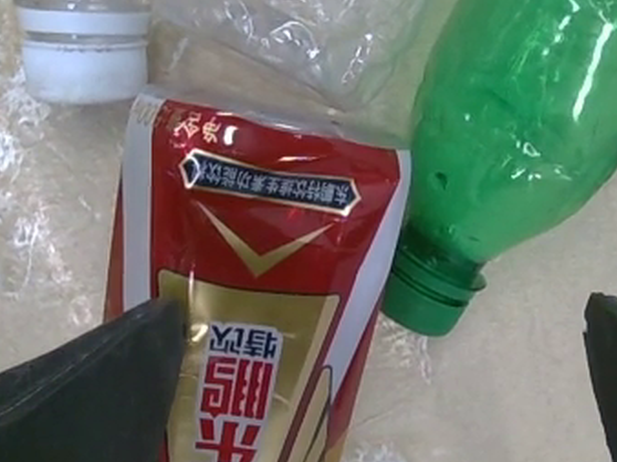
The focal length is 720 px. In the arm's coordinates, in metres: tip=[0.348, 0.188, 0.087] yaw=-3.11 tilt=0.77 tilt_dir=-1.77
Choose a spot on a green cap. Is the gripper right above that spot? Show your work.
Green cap: at (426, 298)
Spot straight below the gripper: (363, 295)
Gap right in the image ≈ 0.024 m
Gap up in the image ≈ -0.009 m
Image right, in the arm's axes = (cos(yaw), sin(yaw)) = (cos(-3.11), sin(-3.11)) = (-1.000, -0.032)
Image up, in the arm's axes = (-sin(yaw), cos(yaw)) = (0.032, -1.000)
Move = gap right × image right + gap up × image up = 0.024 × (-1.000, -0.032) + (-0.009) × (0.032, -1.000) = (-0.024, 0.008) m
New position = tip + move = (0.348, 0.188) + (-0.024, 0.008) = (0.324, 0.196) m
Distance to move = √((-0.024)² + 0.008²) = 0.025 m
Lined up (within 0.02 m)? 0.025 ≥ 0.02, so no
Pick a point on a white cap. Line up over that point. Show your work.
White cap: at (97, 64)
Spot straight below the gripper: (363, 295)
Gap right in the image ≈ -0.059 m
Gap up in the image ≈ 0.053 m
Image right, in the arm's axes = (cos(yaw), sin(yaw)) = (cos(-3.11), sin(-3.11)) = (-1.000, -0.032)
Image up, in the arm's axes = (-sin(yaw), cos(yaw)) = (0.032, -1.000)
Move = gap right × image right + gap up × image up = -0.059 × (-1.000, -0.032) + 0.053 × (0.032, -1.000) = (0.061, -0.051) m
New position = tip + move = (0.348, 0.188) + (0.061, -0.051) = (0.409, 0.137) m
Distance to move = √(0.061² + (-0.051)²) = 0.080 m
Lined up before moving (within 0.02 m)? 0.080 ≥ 0.02, so no
